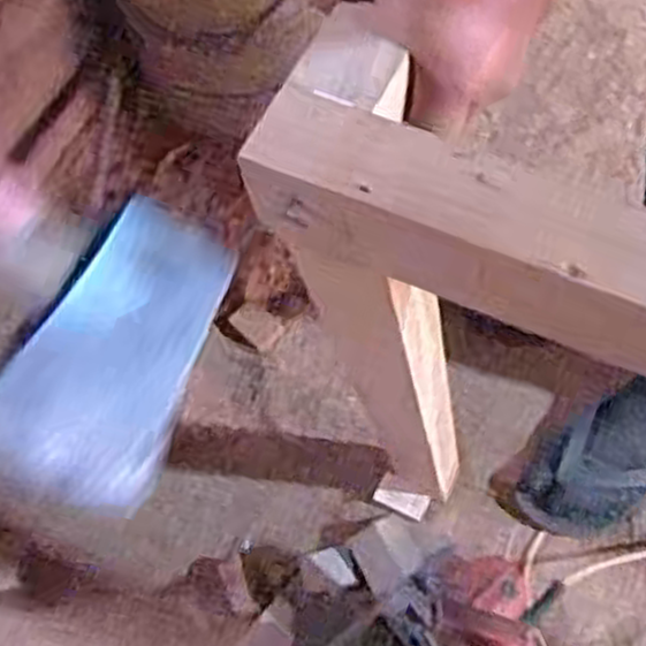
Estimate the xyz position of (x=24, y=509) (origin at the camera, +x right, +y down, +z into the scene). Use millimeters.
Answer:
(-330, 209, 1059)

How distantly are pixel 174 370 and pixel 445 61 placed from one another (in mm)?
173

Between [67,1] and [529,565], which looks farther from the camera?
[67,1]

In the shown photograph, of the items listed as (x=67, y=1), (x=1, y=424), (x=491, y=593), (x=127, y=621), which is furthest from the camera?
(x=67, y=1)

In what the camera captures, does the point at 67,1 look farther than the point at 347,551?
Yes

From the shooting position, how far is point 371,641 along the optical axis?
90.7 centimetres

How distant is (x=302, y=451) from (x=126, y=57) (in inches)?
22.78

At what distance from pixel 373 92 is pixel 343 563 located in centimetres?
67.9

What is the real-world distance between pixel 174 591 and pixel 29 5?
2.213 feet

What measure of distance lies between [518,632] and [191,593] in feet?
1.27

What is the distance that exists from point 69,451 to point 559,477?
0.76 meters

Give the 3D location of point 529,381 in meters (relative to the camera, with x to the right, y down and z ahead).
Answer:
(0.244, 0.069, 1.061)

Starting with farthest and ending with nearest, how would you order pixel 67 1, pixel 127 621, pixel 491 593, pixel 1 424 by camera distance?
pixel 67 1 > pixel 127 621 > pixel 491 593 > pixel 1 424

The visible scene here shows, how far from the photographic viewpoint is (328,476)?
1030mm

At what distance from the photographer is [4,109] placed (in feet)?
3.61

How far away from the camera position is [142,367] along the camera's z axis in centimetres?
34.1

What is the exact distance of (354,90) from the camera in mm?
385

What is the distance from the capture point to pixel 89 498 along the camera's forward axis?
1.083ft

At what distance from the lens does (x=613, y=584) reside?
91.9cm

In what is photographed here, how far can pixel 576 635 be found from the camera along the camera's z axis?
89.2cm

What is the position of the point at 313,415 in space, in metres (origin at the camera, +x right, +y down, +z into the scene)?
(-0.009, 0.107, 1.067)

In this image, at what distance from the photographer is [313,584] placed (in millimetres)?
959

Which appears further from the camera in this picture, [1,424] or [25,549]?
[25,549]
